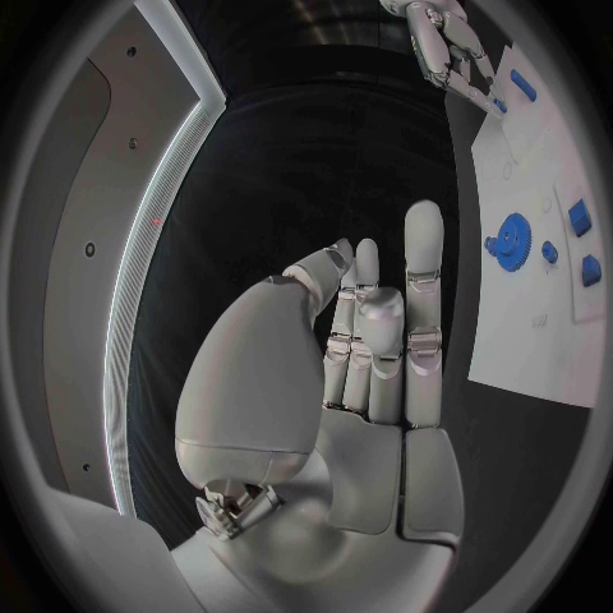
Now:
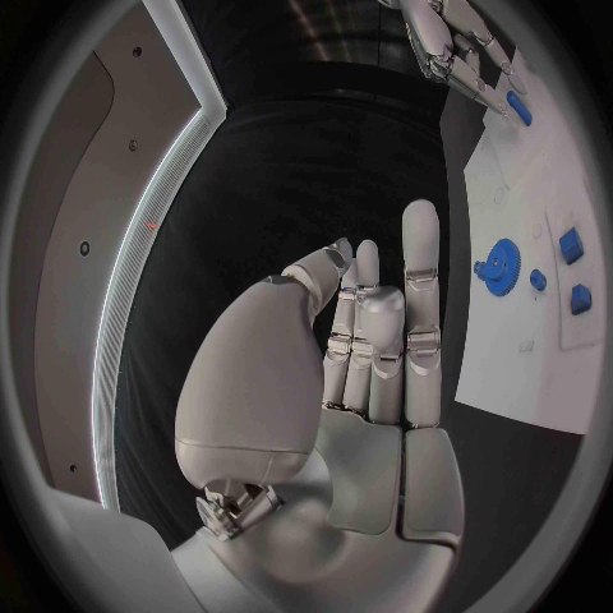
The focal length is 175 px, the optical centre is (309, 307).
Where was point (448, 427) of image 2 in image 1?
[461, 409]
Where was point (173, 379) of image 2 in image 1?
[182, 371]
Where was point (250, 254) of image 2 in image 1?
[256, 241]
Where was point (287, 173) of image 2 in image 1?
[290, 157]
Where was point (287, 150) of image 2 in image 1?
[289, 134]
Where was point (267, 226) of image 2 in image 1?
[272, 212]
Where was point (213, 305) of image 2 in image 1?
[220, 295]
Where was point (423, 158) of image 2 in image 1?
[428, 137]
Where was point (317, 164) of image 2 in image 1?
[320, 146]
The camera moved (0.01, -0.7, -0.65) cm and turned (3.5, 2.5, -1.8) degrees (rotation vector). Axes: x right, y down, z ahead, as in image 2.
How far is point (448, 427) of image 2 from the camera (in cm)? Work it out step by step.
Match in image 1: (461, 409)
Lens distortion: too large to triangulate
Depth by eye ≈ 20.2 cm
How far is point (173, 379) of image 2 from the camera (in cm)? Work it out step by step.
Match in image 1: (182, 371)
Lens distortion: too large to triangulate
Depth by eye ≈ 68.6 cm
